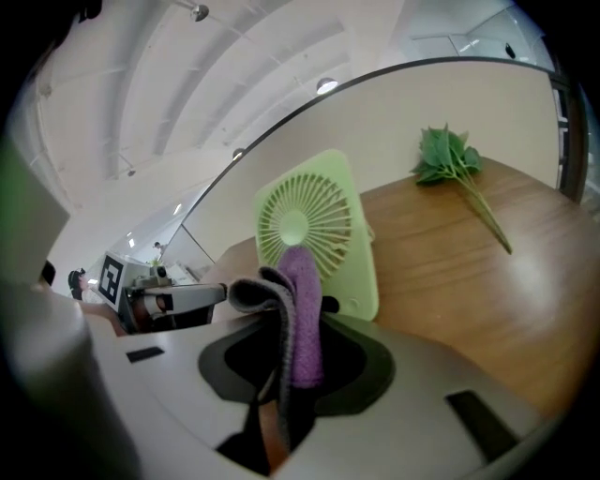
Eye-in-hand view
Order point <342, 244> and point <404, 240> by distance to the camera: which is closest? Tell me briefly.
In the comparison between point <342, 244> and point <404, 240>, the closer to the camera is point <342, 244>.
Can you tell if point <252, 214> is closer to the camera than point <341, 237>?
no
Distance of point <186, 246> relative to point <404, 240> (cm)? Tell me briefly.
The distance separating point <404, 240> and point <186, 246> is roughly 116.1 centimeters.
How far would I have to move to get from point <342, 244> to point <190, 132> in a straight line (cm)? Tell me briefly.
The distance separating point <342, 244> and point <190, 132> is roughly 495.0 centimeters.
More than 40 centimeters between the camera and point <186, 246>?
yes
